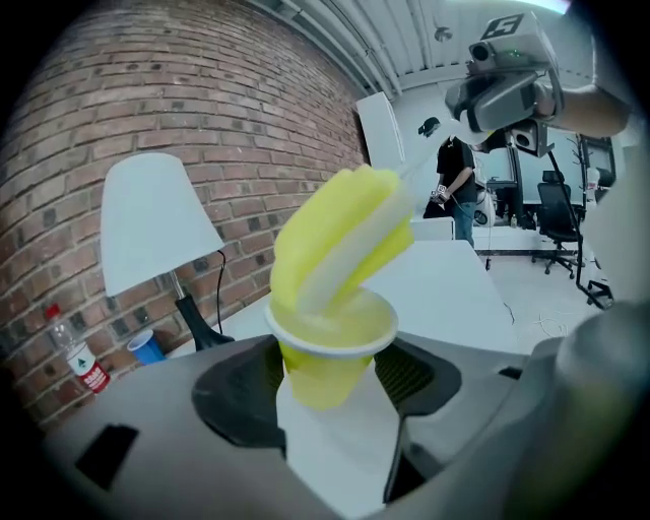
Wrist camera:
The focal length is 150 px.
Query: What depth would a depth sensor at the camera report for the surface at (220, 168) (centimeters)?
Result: 36
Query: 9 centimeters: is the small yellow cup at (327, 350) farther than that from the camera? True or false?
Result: false
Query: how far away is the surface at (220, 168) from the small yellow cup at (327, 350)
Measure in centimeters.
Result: 53
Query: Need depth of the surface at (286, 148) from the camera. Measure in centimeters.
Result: 55
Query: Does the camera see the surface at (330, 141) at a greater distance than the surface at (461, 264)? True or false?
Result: true
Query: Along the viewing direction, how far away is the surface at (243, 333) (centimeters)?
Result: 31
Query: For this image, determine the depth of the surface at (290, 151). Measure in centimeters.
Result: 57
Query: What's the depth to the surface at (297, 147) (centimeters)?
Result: 60
